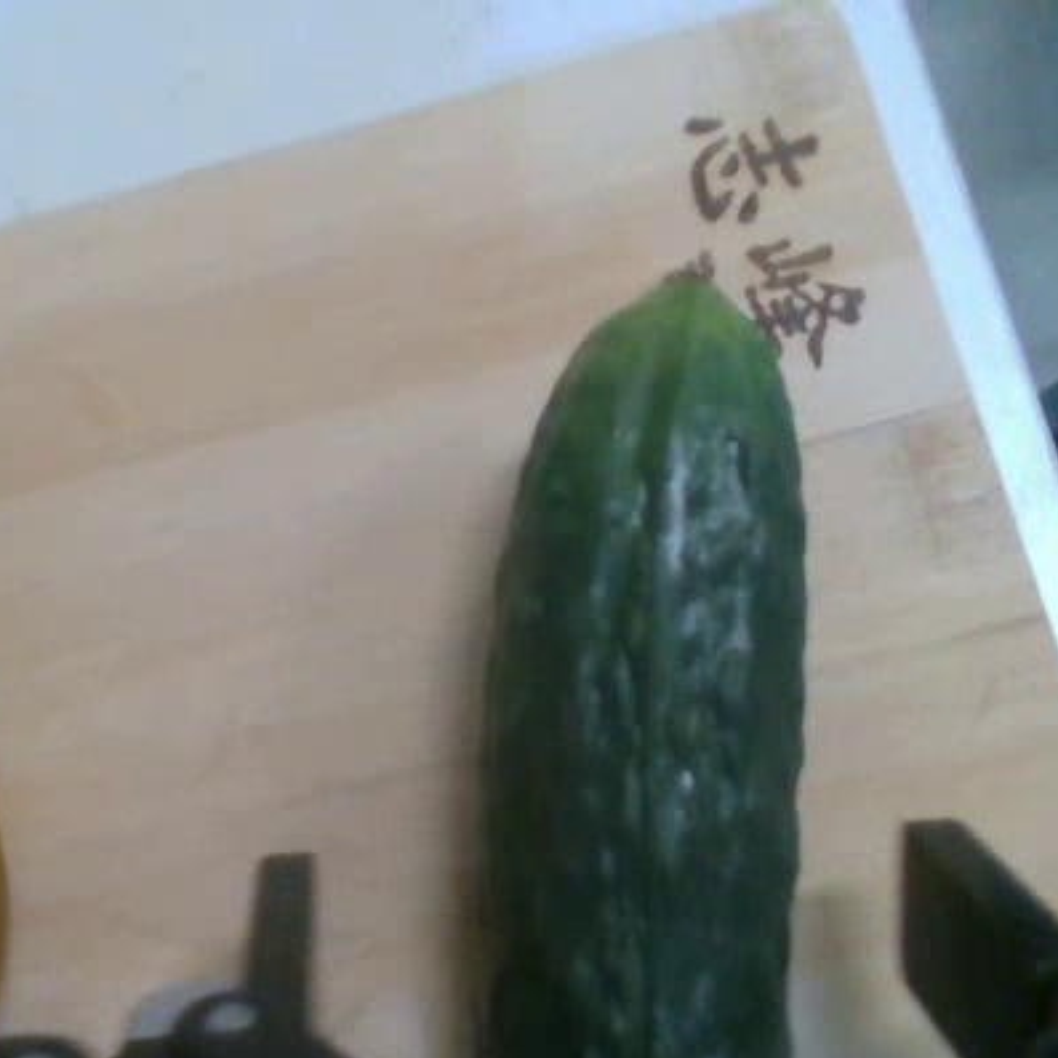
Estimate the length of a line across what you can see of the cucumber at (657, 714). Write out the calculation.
Real size ≈ 3.9 cm
Edge pixels: (484, 710), (804, 718)
Size in pixels = √((804 − 484)² + (718 − 710)²) = 320 px
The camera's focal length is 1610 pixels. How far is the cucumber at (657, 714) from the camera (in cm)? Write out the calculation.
Depth = focal length × real size / size in pixels = 1610 × 3.9 / 320 = 19.6 cm
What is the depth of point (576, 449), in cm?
19.8
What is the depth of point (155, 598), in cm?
25.0
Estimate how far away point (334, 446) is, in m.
0.25
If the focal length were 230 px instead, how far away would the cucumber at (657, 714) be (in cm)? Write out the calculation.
Depth = focal length × real size / size in pixels = 230 × 3.9 / 320 = 2.8 cm
